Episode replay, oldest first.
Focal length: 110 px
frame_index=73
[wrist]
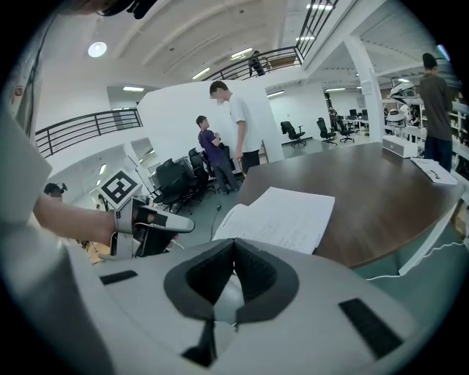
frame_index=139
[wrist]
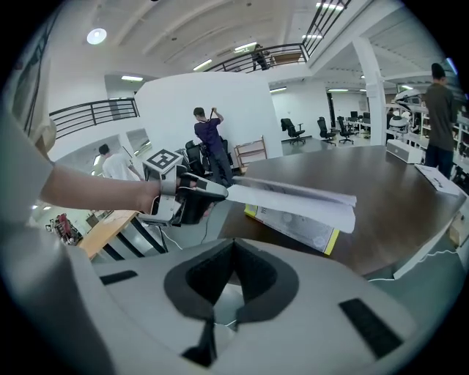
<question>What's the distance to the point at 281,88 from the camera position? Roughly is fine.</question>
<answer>The distance from the camera to the point at 281,88 is 3.3 m.</answer>
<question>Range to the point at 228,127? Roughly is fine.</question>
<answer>The point at 228,127 is at a depth of 2.4 m.</answer>
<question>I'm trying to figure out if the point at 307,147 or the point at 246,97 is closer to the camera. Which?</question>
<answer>Comparing the point at 307,147 with the point at 246,97, the nearer to the camera is the point at 246,97.</answer>
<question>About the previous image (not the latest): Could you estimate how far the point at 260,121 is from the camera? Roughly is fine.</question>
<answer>The point at 260,121 lies at roughly 2.3 m from the camera.</answer>
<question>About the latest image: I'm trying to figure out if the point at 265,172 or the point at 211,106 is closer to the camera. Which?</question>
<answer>Of the two, the point at 265,172 and the point at 211,106, the one nearest the camera is the point at 265,172.</answer>
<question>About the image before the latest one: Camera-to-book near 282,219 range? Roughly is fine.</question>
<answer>Looking through the camera, the book near 282,219 is about 0.3 m away.</answer>
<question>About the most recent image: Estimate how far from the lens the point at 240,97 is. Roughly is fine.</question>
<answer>Seen from the camera, the point at 240,97 lies at a depth of 2.1 m.</answer>
